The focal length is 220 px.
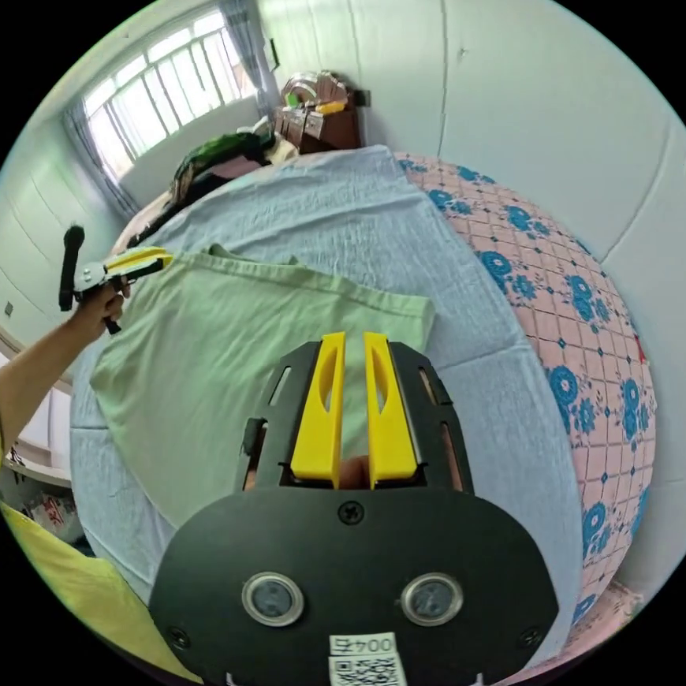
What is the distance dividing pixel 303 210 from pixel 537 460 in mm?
534

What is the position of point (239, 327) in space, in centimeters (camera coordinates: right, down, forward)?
(-14.6, -2.2, 29.3)

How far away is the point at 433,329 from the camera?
0.791 feet

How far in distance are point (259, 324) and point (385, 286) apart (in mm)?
175

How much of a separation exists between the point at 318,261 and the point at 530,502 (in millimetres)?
412

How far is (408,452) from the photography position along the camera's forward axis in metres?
0.063

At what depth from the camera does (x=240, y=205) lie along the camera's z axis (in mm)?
454

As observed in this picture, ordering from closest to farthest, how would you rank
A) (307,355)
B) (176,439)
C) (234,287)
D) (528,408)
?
1. (307,355)
2. (528,408)
3. (176,439)
4. (234,287)

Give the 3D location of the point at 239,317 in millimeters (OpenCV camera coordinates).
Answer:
(-150, -37, 300)

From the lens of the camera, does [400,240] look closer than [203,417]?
No

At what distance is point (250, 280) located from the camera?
12.87 inches

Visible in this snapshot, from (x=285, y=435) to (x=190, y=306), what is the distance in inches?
13.76

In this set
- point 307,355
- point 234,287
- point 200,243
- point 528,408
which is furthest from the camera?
point 200,243

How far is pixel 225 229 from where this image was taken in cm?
42.1

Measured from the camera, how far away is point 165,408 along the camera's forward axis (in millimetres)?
265

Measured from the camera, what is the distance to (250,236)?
38.2cm

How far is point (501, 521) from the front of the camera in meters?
0.036

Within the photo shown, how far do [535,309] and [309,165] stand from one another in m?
0.596

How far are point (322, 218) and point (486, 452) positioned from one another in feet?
1.382

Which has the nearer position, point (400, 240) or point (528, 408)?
point (528, 408)

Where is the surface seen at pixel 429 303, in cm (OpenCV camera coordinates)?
(10.4, -4.8, 25.1)

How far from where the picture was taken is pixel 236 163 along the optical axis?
1016mm
